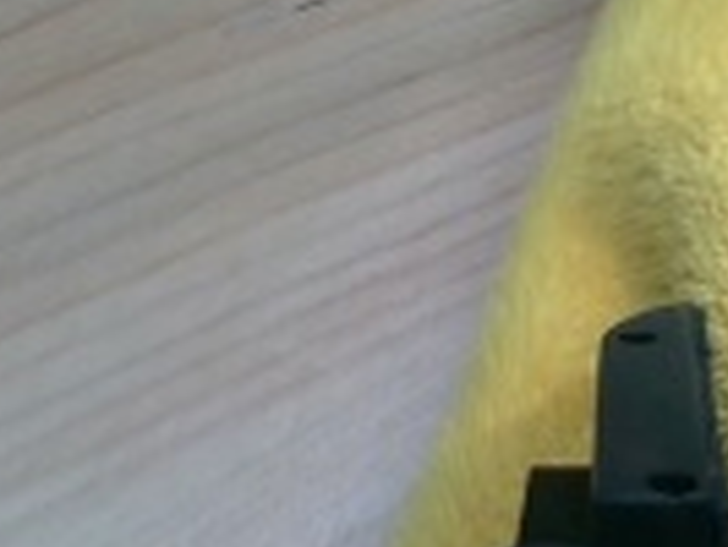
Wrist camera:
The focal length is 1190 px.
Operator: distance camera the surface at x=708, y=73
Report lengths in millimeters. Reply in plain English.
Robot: Relative to the camera, the surface at x=708, y=73 sits at a depth of 128 mm.
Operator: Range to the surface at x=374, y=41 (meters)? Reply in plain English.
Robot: The estimated depth of the surface at x=374, y=41 from the camera is 0.188 m.
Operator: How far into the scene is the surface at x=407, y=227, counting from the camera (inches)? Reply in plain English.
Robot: Measured from the camera, the surface at x=407, y=227 is 6.5 in away.
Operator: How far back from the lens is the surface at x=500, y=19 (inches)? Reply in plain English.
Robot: From the viewpoint of this photo, the surface at x=500, y=19 is 7.4 in away.
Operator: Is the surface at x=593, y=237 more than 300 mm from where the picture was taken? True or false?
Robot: false
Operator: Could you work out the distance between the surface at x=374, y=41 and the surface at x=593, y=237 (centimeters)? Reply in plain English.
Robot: The distance separating the surface at x=374, y=41 and the surface at x=593, y=237 is roughly 7.1 cm.
